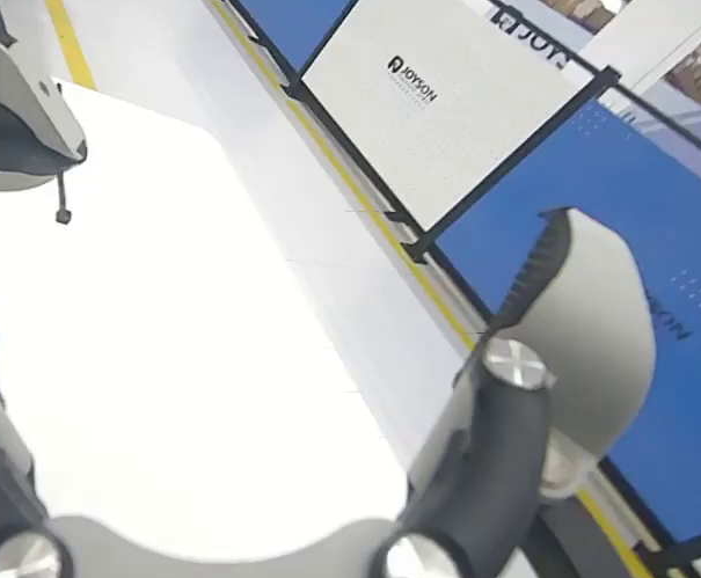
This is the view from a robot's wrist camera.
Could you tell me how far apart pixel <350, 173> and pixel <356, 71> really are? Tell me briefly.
Somewhere around 0.59 meters.

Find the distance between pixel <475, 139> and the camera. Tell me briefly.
Somewhere near 2.49 meters.

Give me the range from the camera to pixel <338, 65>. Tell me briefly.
Approximately 2.88 meters.

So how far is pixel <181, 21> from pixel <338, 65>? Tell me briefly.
roughly 0.94 meters

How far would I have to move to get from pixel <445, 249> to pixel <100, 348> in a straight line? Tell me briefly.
Straight line: 2.33 meters.

